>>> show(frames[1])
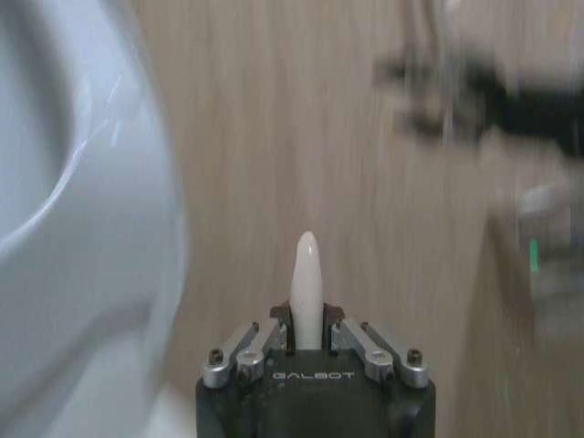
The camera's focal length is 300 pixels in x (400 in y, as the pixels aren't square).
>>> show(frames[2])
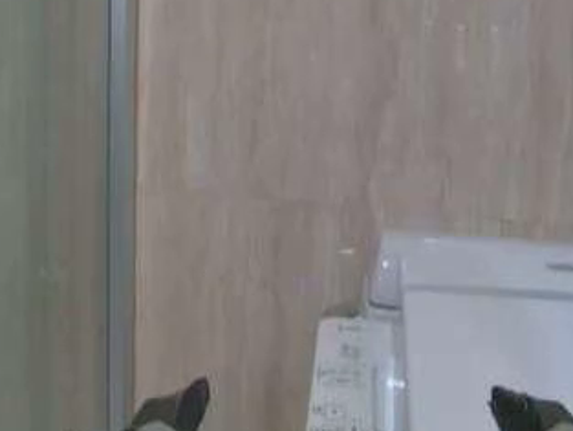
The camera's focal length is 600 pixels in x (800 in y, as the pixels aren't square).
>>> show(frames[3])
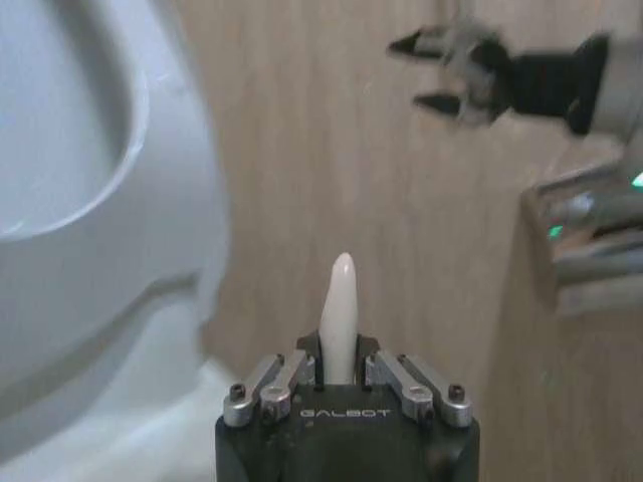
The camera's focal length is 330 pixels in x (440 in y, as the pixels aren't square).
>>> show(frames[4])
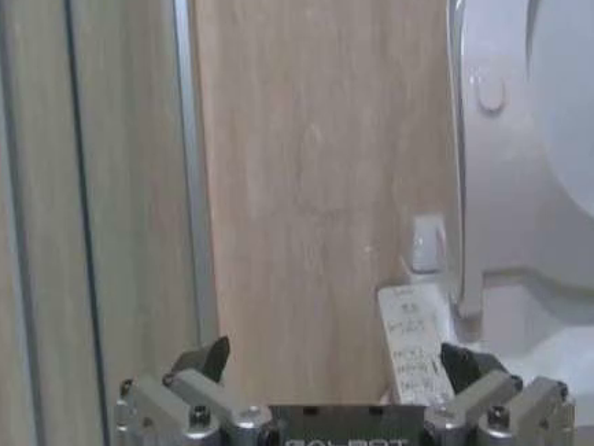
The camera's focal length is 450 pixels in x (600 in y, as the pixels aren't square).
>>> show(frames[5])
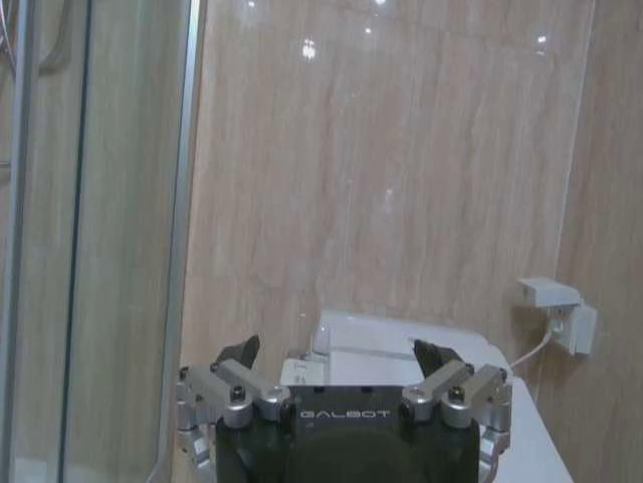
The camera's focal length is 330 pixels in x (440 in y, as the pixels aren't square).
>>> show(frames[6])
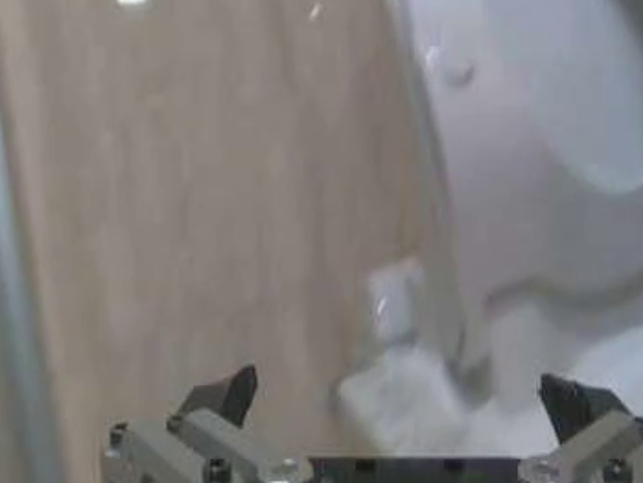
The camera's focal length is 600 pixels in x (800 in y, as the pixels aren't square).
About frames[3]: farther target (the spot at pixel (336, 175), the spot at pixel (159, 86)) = spot at pixel (336, 175)
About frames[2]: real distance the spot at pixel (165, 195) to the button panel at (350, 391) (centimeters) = 45.2
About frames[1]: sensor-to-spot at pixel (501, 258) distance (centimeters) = 45.1
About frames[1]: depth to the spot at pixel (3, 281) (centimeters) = 18.1
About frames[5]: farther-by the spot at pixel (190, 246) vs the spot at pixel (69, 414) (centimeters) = 35.6
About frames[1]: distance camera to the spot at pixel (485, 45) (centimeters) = 46.4
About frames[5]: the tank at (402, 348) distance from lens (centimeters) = 64.5
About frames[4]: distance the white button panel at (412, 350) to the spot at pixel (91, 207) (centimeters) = 40.1
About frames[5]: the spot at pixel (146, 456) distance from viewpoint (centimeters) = 85.0
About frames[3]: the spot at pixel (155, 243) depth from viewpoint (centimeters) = 29.3
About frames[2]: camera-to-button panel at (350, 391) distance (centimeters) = 59.6
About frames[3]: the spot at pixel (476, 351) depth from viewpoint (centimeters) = 53.5
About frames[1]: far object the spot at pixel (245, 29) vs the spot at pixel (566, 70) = spot at pixel (245, 29)
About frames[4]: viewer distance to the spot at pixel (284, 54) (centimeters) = 85.8
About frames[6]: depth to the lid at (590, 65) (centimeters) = 60.1
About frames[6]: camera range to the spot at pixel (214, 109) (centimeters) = 82.0
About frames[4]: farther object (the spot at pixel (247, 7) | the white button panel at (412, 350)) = spot at pixel (247, 7)
